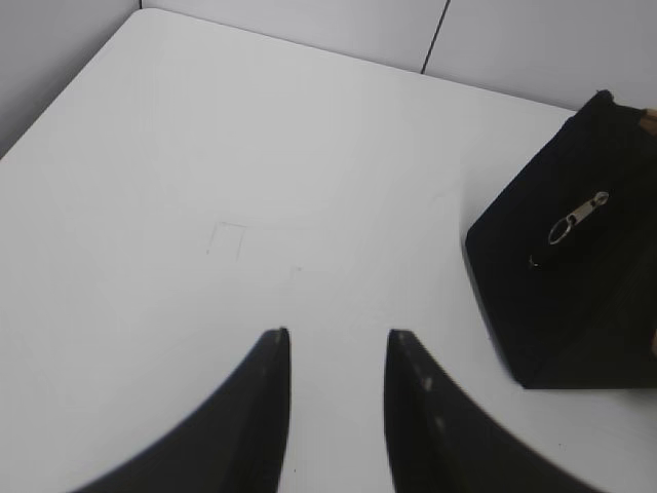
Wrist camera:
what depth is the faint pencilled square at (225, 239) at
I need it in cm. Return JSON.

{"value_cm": 41.7}

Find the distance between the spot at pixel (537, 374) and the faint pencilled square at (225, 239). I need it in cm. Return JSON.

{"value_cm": 26.0}

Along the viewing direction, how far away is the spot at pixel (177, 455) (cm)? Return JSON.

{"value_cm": 6.9}

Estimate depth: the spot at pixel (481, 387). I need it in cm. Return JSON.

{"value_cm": 37.7}

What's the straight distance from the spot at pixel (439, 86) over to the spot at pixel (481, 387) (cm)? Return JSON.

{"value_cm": 40.1}

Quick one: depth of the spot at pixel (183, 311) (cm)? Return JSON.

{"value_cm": 36.6}

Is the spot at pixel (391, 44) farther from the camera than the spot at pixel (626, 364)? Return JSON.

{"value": true}

